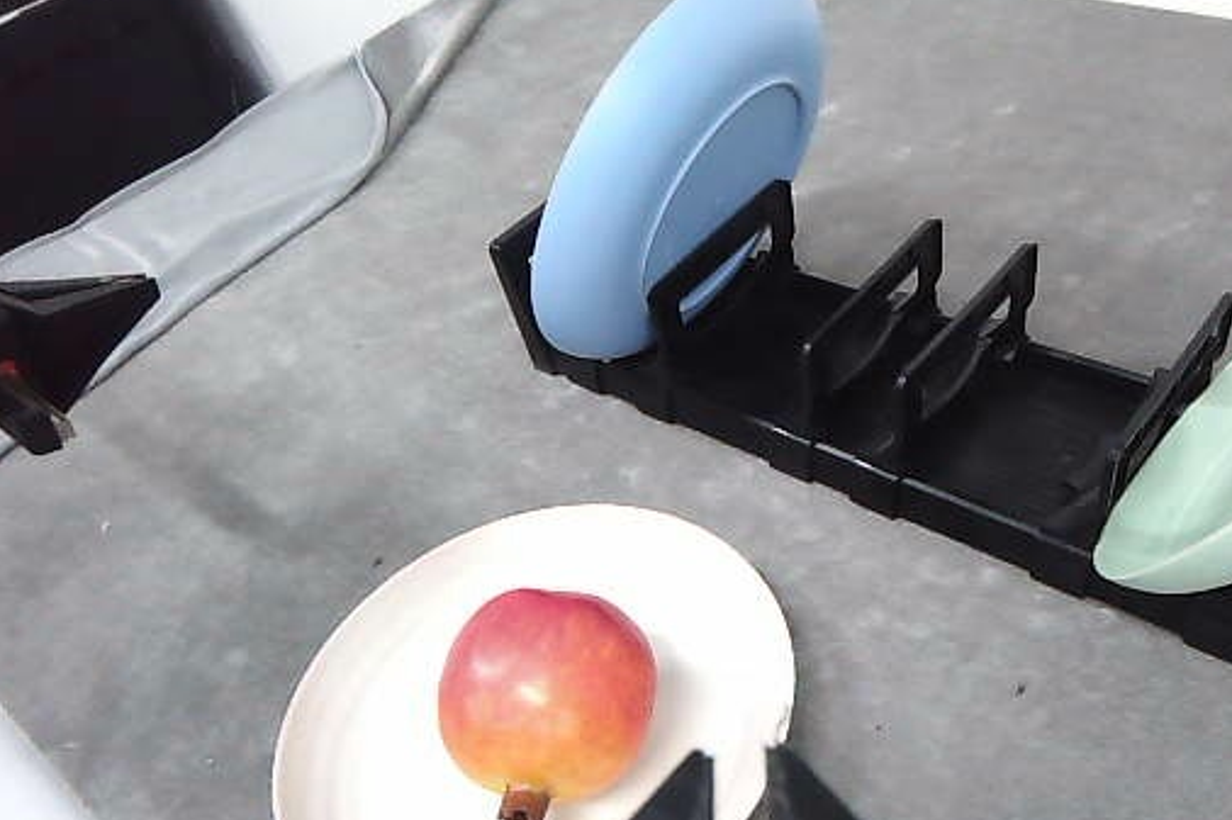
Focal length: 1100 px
Q1. Let me know whether the pomegranate exceeds 10cm in width. (Y/N)
A1. N

Q2. the depth at the pomegranate, in cm? Leave out the unit.
A2. 37.3

